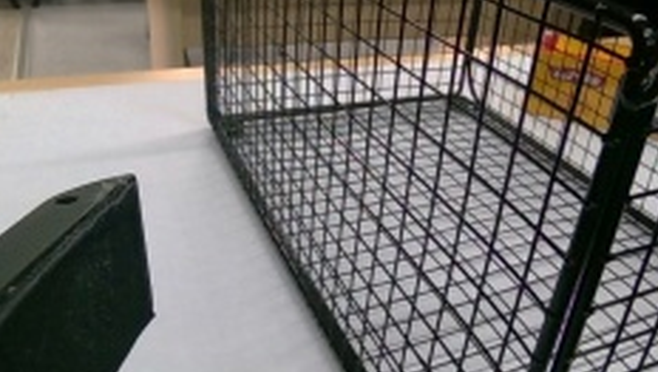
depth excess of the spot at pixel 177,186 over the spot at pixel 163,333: 10.8 cm
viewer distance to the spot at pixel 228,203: 36.6 cm
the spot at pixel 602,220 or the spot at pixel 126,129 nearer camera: The spot at pixel 602,220
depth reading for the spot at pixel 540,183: 40.1 cm
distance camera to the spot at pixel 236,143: 41.6 cm
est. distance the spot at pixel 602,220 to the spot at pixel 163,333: 21.0 cm
